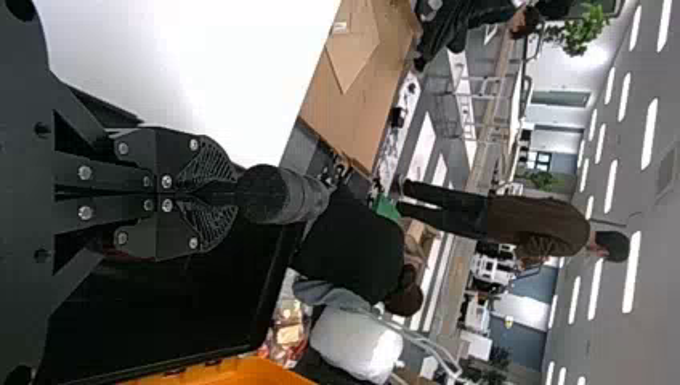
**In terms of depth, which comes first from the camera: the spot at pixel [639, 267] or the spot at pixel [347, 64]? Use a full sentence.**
Weighing the spot at pixel [639, 267] against the spot at pixel [347, 64] for camera distance, the nearer is the spot at pixel [347, 64].

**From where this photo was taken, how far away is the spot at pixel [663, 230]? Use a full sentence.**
From where the picture was taken, the spot at pixel [663, 230] is about 14.7 ft away.

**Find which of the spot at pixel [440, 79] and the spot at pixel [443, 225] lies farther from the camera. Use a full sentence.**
Looking at the spot at pixel [440, 79] and the spot at pixel [443, 225], the one further back is the spot at pixel [440, 79].

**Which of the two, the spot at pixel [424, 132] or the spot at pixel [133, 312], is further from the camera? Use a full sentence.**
Of the spot at pixel [424, 132] and the spot at pixel [133, 312], the more distant from the viewpoint is the spot at pixel [424, 132].

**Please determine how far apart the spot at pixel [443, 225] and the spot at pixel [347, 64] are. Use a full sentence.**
A straight line from the spot at pixel [443, 225] to the spot at pixel [347, 64] would be 5.8 ft long.

